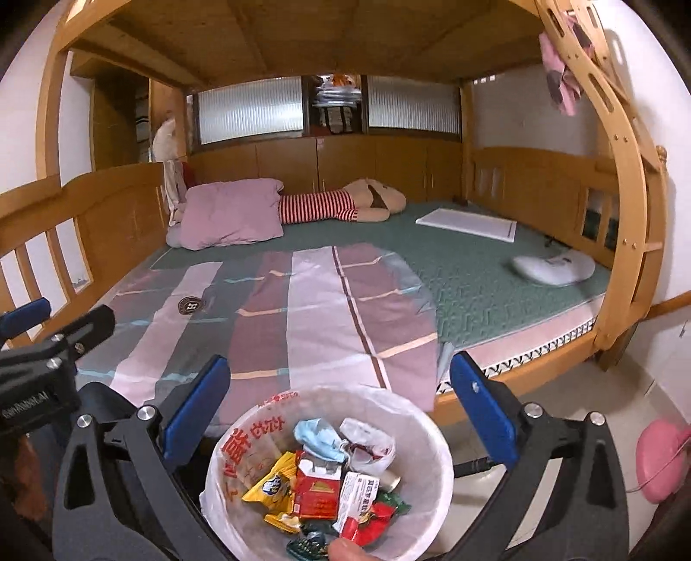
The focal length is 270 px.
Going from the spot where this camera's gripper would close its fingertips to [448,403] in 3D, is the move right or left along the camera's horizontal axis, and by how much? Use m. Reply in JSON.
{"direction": "right", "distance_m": 0.188}

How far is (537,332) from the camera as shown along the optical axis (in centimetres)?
48.9

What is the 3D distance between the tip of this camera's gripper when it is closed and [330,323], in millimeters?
447

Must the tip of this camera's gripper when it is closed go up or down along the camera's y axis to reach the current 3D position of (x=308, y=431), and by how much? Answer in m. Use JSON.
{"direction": "down", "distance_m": 0.180}

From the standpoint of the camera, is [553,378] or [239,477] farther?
[553,378]

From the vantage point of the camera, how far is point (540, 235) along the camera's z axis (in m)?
1.086

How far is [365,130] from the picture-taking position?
5.164 feet

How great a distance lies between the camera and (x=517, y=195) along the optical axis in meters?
1.237

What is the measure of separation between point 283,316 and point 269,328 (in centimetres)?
5.3

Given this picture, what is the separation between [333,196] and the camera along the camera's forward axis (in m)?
1.377

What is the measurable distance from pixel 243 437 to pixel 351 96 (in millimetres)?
2028

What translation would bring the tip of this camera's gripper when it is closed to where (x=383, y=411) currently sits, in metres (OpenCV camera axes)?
(0.051, 0.132, 0.181)

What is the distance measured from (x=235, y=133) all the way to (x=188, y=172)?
411 mm

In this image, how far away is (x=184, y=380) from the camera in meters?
0.407

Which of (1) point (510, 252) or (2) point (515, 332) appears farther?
(1) point (510, 252)

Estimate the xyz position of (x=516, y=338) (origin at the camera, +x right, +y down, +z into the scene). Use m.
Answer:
(0.382, 0.129, 0.482)

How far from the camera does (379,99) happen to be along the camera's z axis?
1.487m

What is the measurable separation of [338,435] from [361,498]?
0.112 m

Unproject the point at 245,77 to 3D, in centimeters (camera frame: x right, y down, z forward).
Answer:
(-59.7, -124.6, 120.1)

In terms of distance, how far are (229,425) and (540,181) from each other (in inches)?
61.79

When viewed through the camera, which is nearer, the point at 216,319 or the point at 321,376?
the point at 321,376

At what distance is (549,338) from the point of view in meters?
0.467

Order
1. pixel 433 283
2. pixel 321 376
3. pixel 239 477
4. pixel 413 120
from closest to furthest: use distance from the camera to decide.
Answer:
pixel 239 477 → pixel 321 376 → pixel 433 283 → pixel 413 120

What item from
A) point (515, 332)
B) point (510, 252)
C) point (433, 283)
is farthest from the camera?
point (510, 252)

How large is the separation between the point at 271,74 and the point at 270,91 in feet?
0.505

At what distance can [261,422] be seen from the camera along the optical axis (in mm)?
326

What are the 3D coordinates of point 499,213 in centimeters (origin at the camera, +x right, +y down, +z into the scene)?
(99.5, -42.0, 143.9)
